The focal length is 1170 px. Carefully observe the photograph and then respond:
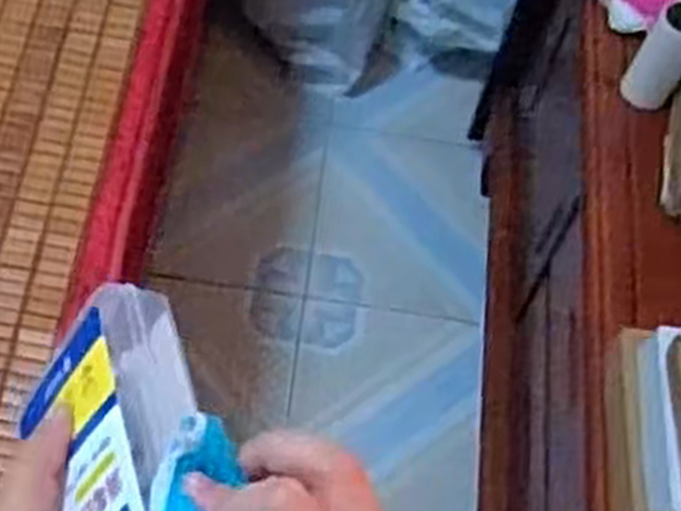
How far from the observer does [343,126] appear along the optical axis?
1.801 metres

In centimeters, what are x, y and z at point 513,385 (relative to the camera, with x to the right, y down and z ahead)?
(20.3, 15.4, 140.9)

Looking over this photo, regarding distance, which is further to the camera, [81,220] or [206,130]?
[206,130]

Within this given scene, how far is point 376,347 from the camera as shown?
5.266 ft

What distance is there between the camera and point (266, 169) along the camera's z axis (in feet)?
5.687

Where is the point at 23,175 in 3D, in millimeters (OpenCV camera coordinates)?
(-292, -74, 1055)

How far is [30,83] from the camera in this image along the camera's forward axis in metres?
1.121

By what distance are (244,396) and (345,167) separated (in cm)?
38.8

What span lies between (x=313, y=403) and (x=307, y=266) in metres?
0.197

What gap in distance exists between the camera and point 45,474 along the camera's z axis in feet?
1.322

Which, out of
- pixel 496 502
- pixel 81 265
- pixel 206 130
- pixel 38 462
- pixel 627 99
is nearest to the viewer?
pixel 38 462

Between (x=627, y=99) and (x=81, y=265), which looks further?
(x=627, y=99)

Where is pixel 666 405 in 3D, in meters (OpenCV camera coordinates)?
(0.231, 0.106, 0.858)

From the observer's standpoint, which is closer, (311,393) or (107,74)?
(107,74)

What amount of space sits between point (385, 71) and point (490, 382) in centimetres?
61.9

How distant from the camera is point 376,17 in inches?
70.75

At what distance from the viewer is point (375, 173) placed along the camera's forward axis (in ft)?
5.768

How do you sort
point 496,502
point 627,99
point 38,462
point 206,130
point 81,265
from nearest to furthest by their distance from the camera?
1. point 38,462
2. point 81,265
3. point 627,99
4. point 496,502
5. point 206,130

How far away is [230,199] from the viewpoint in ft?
5.559

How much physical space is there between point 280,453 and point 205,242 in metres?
1.309

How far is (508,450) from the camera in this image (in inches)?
52.79

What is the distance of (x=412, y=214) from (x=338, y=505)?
1364 mm

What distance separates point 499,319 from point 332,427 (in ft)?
0.895
